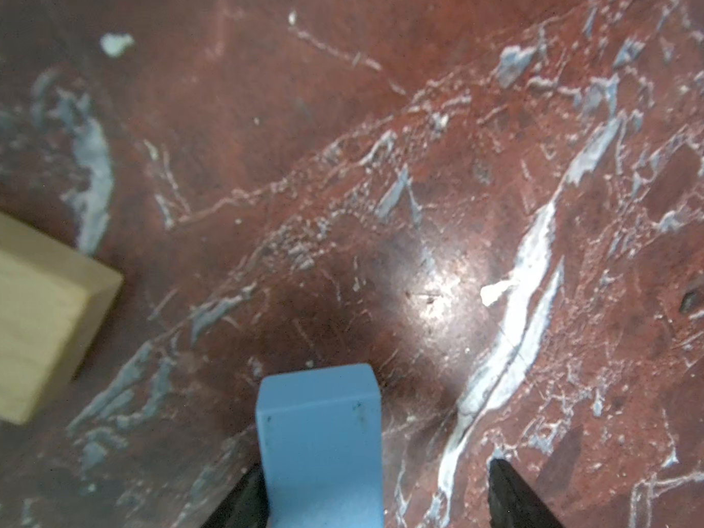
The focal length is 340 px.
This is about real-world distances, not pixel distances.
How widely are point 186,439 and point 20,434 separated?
0.117ft

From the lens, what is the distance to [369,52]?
79 mm

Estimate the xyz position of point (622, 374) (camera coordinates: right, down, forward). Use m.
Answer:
(0.093, 0.036, 0.109)

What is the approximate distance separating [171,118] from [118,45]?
0.014 m

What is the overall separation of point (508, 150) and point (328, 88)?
0.048m

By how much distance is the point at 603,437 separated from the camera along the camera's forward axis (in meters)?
0.114

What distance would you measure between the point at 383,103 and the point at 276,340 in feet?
0.199

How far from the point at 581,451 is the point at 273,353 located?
11.2cm

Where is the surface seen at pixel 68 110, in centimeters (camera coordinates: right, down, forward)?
(-5.6, -2.8, 7.5)

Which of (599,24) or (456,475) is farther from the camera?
(456,475)

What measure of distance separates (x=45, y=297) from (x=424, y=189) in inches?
3.15

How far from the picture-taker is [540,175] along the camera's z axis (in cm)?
9.1

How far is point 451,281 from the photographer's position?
0.093m

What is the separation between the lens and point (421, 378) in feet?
0.323

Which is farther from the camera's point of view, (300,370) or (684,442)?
(684,442)

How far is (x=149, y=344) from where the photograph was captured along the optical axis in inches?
3.39

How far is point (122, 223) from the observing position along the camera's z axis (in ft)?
0.262

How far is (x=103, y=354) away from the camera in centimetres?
8.5

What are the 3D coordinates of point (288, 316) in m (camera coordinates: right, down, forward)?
(-0.016, 0.013, 0.089)

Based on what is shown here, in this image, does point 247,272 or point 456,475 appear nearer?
point 247,272

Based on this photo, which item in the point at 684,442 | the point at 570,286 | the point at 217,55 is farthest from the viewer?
the point at 684,442

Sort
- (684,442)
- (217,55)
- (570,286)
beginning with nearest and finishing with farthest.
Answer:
(217,55) < (570,286) < (684,442)

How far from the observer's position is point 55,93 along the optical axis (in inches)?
2.90
